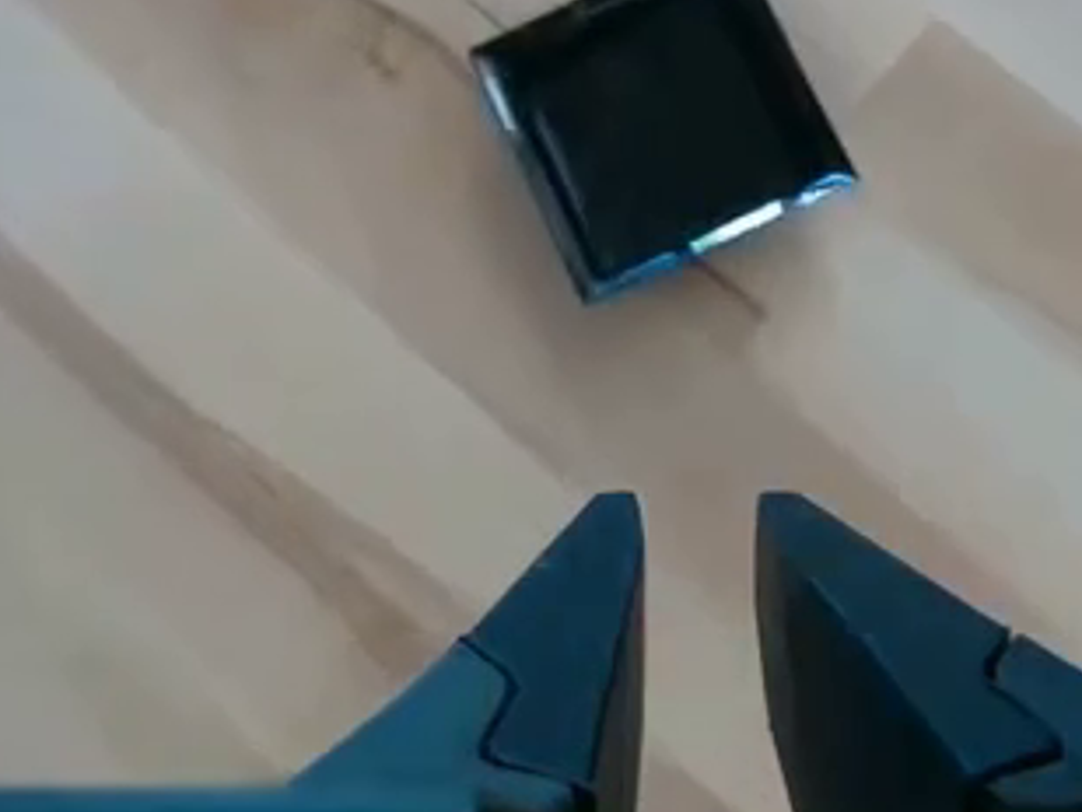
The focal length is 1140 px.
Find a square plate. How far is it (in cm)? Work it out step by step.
Location: (663, 110)
Edge pixels: (525, 180), (794, 52)
Apparent size = sqrt((794 - 525)^2 + (180 - 52)^2) = 298 px
Actual size: about 6.4 cm
Depth = focal length * actual size / apparent size = 1140 * 6.4 / 298 = 24.5 cm
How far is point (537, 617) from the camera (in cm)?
7.9
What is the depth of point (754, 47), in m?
0.248
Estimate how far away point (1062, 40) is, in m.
0.249
